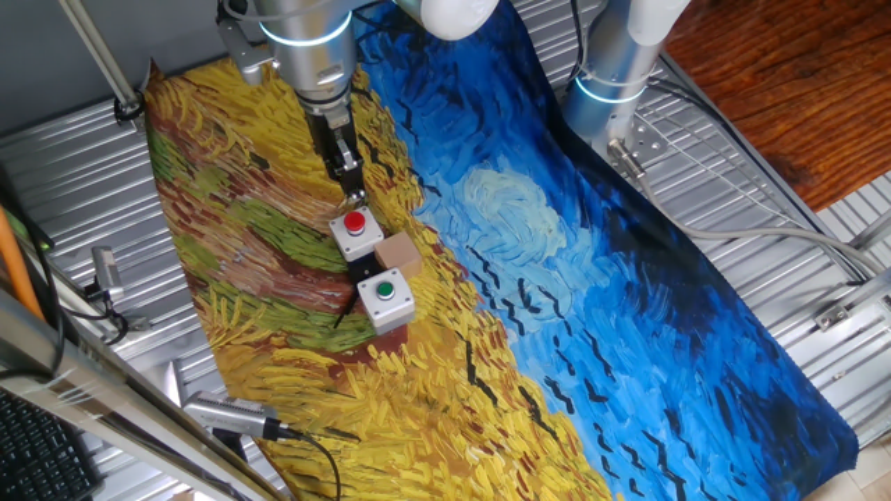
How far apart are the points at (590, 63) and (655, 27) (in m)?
0.126
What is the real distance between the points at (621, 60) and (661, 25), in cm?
7.9
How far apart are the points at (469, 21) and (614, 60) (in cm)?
43.3
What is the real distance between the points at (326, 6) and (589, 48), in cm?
51.7
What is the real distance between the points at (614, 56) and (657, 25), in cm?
8.1
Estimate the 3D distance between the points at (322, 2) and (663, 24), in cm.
53.7
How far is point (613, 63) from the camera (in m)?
1.006
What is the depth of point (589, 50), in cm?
102.6
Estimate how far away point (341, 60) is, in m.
0.724
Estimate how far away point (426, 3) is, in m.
0.617
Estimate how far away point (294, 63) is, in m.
0.707
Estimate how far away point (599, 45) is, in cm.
100.0
